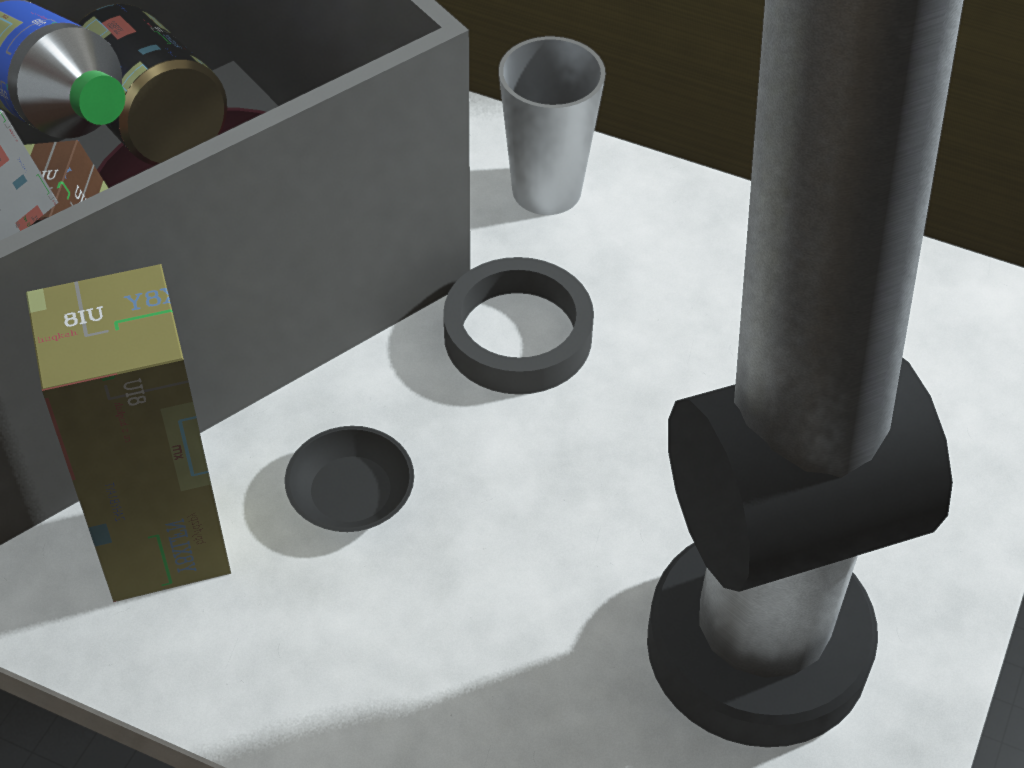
how far is it the spot at pixel column 139, row 169 to the bottle near column 56, row 72
Give it in centimetres. No need to be exact. Digits only.
Answer:
17
From the camera, how far is the bottle near column 56, row 72 in centimetres? No need to be exact. Digits only.
Answer:
100
Could you estimate how far the can near column 158, row 86 is from the camera in centimetres? No need to be exact. Digits only.
Answer:
105
Given the spot at pixel column 176, row 721 and the cup near column 549, row 130, return the one closer to the camera.
Answer:
spot at pixel column 176, row 721
Estimate the distance from the camera to the spot at pixel column 867, row 272. Give it in centimetres. No need to be exact. Digits only.
Answer:
69
What is the direct line distance between the spot at pixel column 867, row 272 and the spot at pixel column 176, row 721 in centimetres? No need to be exact. Digits only.
Answer:
48
